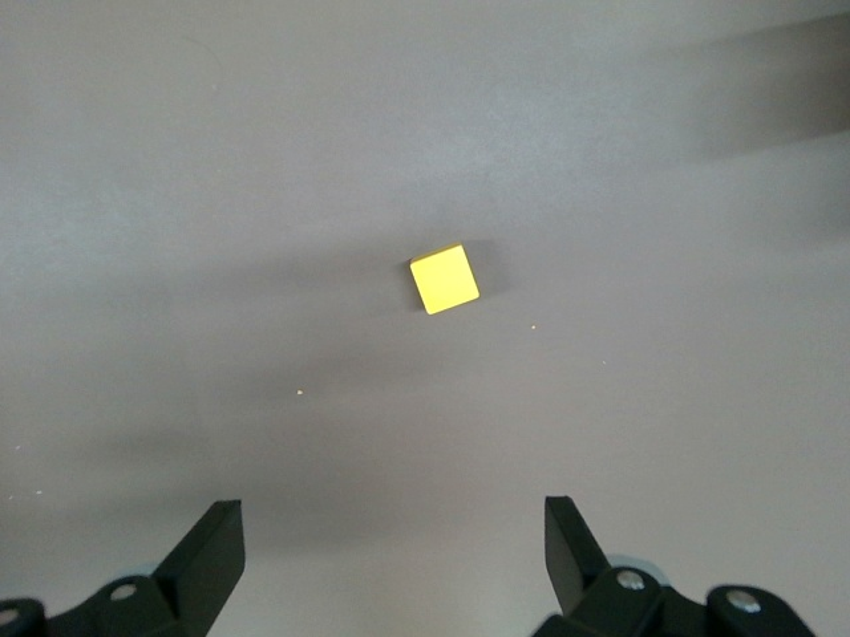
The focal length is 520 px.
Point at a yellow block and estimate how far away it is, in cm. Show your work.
Location: (444, 278)
Opposite edges: (434, 251), (454, 306)
Size in the image = √((454 - 434)² + (306 - 251)²) = 59 px
Physical size ≈ 5.1 cm
Depth = focal length · physical size / size in the image = 520 · 5.1 / 59 = 44.9 cm
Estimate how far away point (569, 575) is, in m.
0.124
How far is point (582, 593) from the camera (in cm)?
11.4
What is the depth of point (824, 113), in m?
0.458
